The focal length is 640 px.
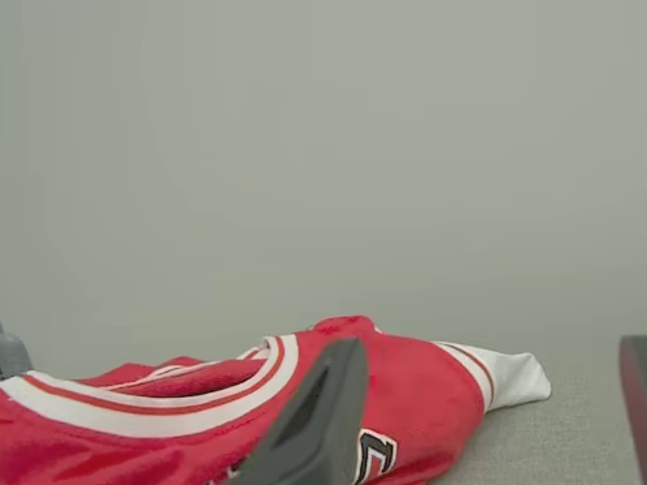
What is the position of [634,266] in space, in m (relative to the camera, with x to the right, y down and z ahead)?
(0.368, 0.025, 0.706)

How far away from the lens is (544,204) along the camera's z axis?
28.48 inches

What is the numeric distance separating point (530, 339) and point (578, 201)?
0.623 feet

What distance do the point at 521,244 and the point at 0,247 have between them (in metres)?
0.69

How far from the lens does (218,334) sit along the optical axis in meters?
0.92

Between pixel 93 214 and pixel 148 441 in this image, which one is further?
pixel 93 214

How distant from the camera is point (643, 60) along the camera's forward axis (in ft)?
2.11

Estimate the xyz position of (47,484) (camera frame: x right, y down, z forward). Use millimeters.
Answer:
(-105, 95, 273)

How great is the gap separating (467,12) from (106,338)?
0.66 metres

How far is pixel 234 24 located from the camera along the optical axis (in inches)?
30.94

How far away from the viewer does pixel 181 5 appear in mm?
799

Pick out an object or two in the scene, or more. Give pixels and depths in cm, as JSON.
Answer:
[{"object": "jersey", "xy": [168, 464], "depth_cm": 26.8}]

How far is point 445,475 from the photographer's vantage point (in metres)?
0.32

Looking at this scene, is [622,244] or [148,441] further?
[622,244]

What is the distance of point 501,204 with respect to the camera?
0.74 metres

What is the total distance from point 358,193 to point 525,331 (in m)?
0.27

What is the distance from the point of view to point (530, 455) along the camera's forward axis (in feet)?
1.05

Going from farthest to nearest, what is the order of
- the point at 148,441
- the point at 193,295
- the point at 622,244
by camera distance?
the point at 193,295
the point at 622,244
the point at 148,441
